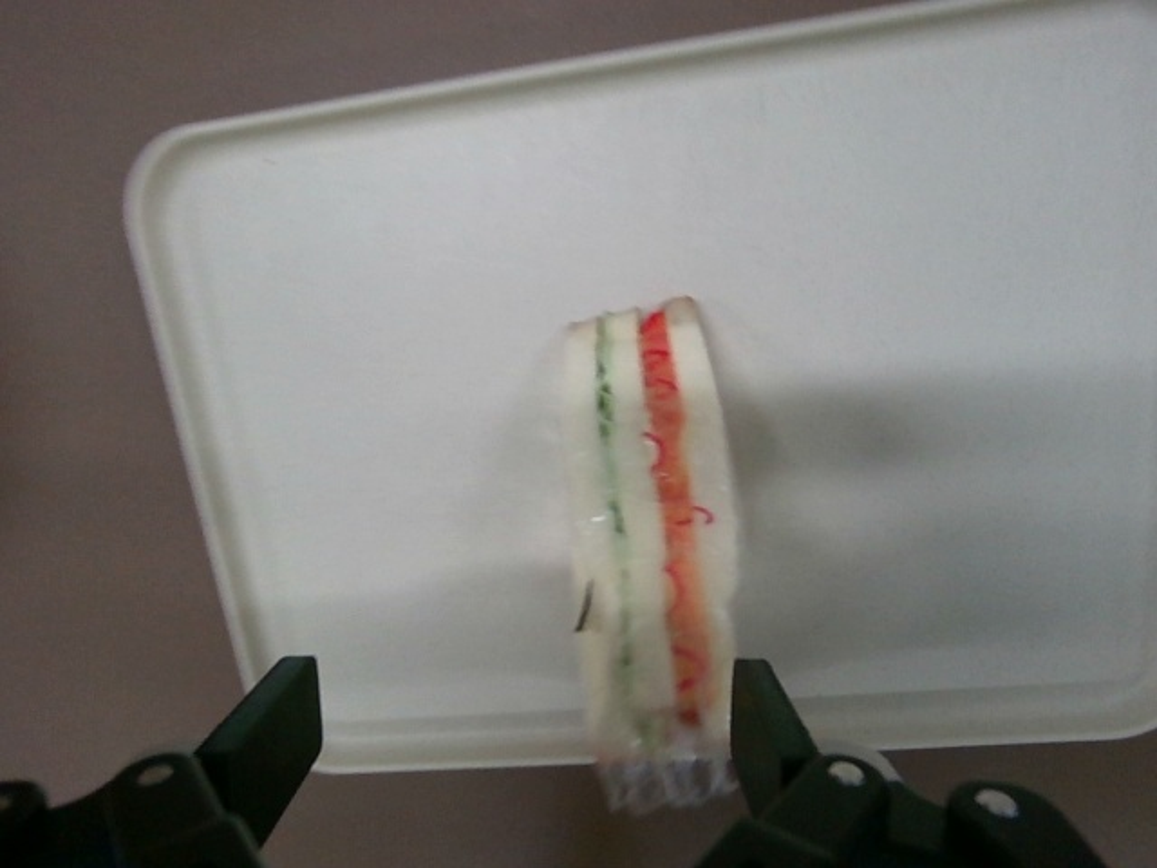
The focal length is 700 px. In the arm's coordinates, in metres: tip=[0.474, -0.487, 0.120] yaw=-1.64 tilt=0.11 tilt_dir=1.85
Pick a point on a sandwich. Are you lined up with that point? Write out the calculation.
Sandwich: at (648, 561)
Where the gripper would land: (581, 516)
Error right in the picture ≈ 0.027 m
Error up in the picture ≈ 0.013 m, ignoring height (the point only appears below the landing spot because of the viewpoint)
Picture right, in the arm's axes = (cos(yaw), sin(yaw)) = (cos(-1.64), sin(-1.64)) = (-0.069, -0.998)
Picture up, in the arm's axes = (-sin(yaw), cos(yaw)) = (0.998, -0.069)
Move = error right · picture right + error up · picture up = 0.027 · (-0.069, -0.998) + 0.013 · (0.998, -0.069) = (0.011, -0.028) m
Goal = tip + move = (0.474, -0.487) + (0.011, -0.028) = (0.485, -0.515) m
Length of the move = √(0.011² + (-0.028)²) = 0.030 m
Lined up (within 0.02 m)? 0.030 ≥ 0.02, so no
